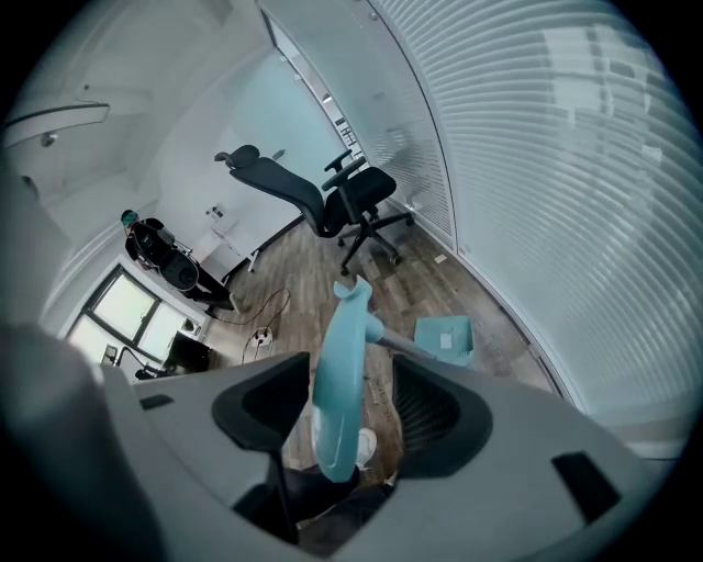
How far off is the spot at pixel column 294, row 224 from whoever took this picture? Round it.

around 2.7 m

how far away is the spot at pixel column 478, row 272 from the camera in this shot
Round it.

around 0.7 m

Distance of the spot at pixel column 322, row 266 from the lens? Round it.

around 1.5 m

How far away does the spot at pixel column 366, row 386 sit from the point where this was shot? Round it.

around 0.7 m

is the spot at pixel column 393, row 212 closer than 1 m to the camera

no

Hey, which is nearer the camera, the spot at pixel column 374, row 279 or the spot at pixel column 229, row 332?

the spot at pixel column 374, row 279

